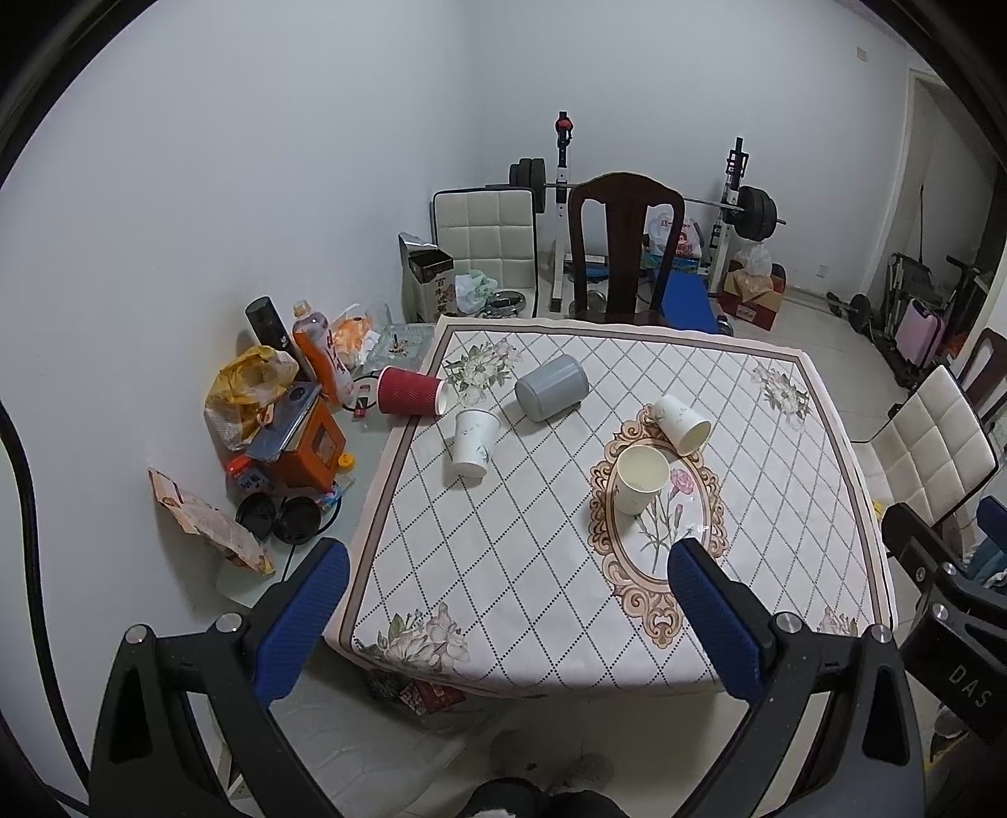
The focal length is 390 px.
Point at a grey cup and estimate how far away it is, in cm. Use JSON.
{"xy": [557, 384], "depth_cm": 61.7}
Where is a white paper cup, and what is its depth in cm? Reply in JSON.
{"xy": [641, 467], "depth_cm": 49.5}
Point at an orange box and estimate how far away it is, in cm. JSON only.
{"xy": [309, 461], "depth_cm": 53.9}
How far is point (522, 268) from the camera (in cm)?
145.8
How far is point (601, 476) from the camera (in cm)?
58.5
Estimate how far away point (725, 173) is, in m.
1.71
